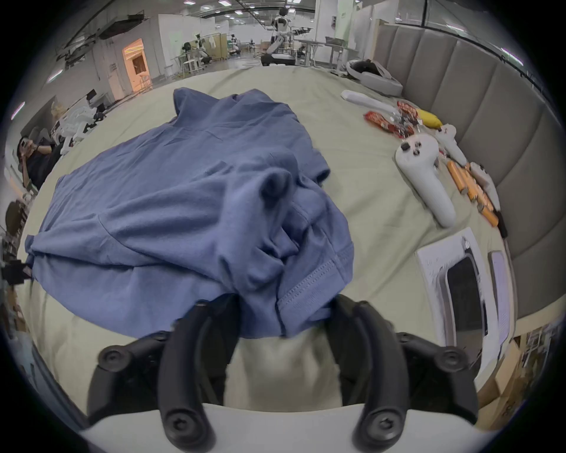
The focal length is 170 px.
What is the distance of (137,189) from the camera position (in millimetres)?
144

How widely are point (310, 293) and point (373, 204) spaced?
0.104 m

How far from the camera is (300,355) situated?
8.6cm

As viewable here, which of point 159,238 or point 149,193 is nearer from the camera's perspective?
point 159,238

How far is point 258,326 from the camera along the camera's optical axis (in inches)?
3.89

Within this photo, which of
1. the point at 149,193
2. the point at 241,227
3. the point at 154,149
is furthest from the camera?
the point at 154,149

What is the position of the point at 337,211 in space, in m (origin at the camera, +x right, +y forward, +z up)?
(0.045, 0.132, 0.012)

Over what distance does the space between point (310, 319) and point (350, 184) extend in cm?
13.0

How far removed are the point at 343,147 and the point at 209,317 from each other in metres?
0.219

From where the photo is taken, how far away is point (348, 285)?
4.35 inches

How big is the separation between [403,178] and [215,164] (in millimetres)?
221

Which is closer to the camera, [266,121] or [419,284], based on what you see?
[419,284]

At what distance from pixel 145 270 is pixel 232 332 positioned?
9.7cm

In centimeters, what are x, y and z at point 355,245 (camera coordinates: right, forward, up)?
(5.7, 12.5, -1.5)

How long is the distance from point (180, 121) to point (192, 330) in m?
0.269

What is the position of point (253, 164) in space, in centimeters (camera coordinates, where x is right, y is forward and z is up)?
(-2.1, 11.6, 4.6)

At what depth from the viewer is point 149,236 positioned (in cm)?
11.6

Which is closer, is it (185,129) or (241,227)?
(241,227)

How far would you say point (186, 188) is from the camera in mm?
121

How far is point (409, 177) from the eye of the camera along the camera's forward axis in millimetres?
169

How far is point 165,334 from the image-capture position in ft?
0.185

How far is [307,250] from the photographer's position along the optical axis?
116 mm

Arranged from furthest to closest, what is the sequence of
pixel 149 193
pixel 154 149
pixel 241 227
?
1. pixel 154 149
2. pixel 149 193
3. pixel 241 227
